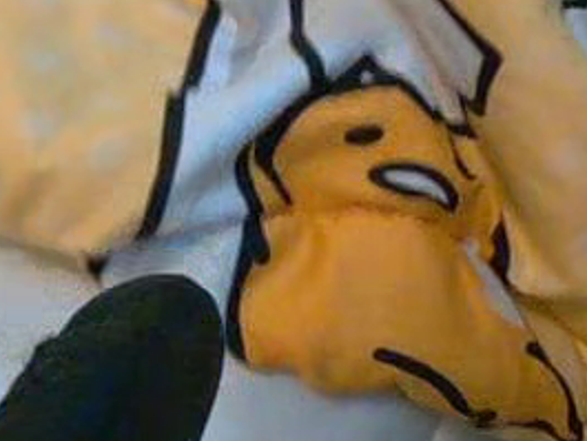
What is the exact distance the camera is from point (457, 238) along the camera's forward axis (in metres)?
0.31

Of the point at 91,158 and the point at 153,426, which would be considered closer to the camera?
the point at 153,426

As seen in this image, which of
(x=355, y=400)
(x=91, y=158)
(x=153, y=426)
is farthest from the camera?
(x=355, y=400)

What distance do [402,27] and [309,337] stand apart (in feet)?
0.35

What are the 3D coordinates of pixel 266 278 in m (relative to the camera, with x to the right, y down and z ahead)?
(-0.008, 0.019, 0.293)

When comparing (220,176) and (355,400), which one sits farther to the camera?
(355,400)

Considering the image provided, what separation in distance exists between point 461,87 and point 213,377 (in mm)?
211

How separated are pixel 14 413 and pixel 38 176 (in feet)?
0.69

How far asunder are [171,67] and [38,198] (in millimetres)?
61

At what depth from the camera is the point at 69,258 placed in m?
0.32

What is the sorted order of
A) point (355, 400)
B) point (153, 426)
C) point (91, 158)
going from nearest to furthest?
point (153, 426)
point (91, 158)
point (355, 400)

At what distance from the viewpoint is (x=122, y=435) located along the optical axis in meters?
0.07

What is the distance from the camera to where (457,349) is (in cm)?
30.3

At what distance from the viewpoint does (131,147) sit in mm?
280

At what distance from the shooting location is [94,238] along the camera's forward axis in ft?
0.90

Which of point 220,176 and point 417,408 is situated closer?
point 220,176

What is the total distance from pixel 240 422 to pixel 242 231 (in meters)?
0.07

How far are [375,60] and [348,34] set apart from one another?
0.01 metres

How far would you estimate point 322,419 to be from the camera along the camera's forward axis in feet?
1.05

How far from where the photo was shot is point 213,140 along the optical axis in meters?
0.28

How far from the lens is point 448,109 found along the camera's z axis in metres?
0.30

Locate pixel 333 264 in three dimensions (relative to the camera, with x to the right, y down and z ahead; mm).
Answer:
(13, 15, 295)

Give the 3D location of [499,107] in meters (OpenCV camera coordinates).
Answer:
(0.066, -0.035, 0.284)
